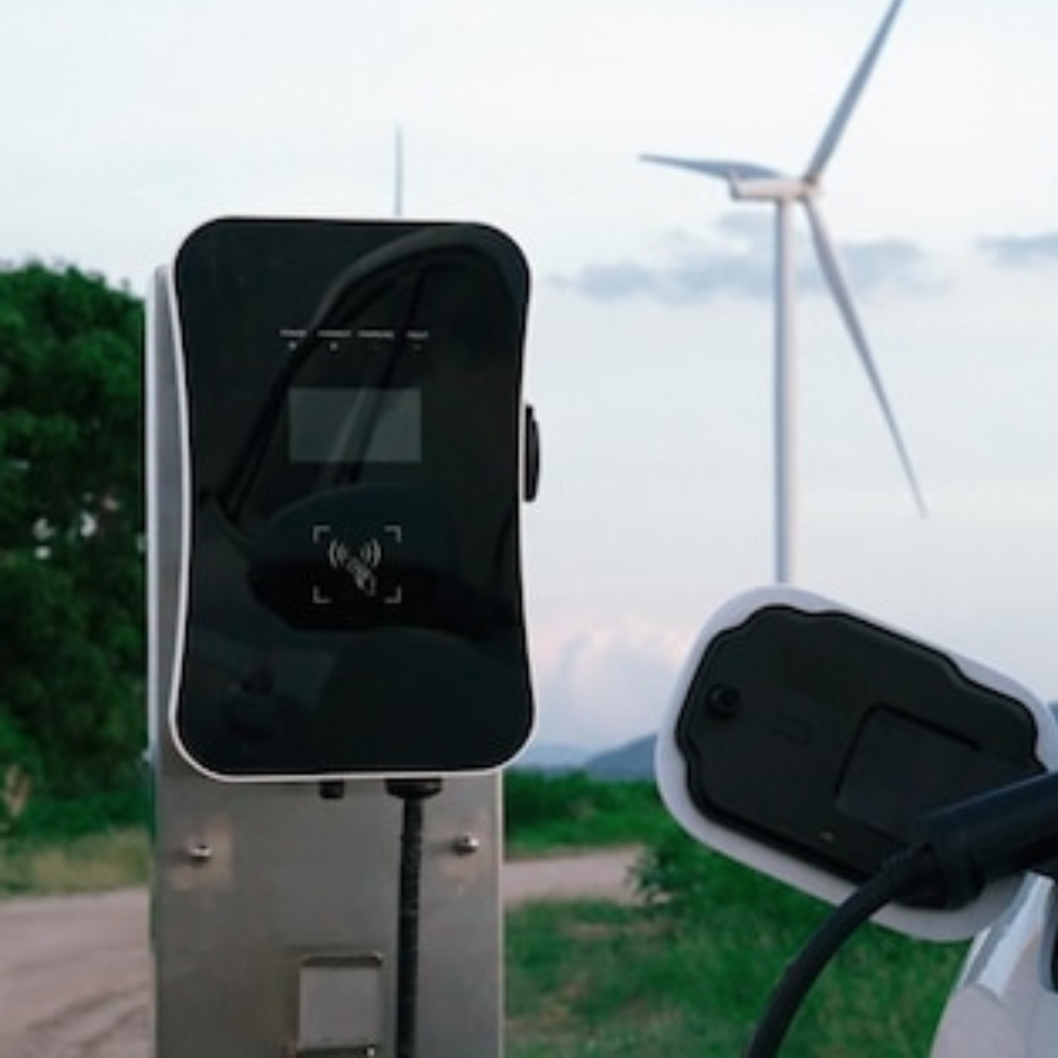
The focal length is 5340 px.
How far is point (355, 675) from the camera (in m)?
4.011
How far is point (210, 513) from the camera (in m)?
4.003
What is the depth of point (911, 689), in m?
2.781
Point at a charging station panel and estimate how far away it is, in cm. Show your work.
Location: (352, 496)
Edges: (352, 227), (352, 773)
Apparent span = 773 - 227 = 546 px
Physical span ≈ 41.0 cm
Depth = focal length × physical span / apparent span = 5340 × 41.0 / 546 = 401.0 cm
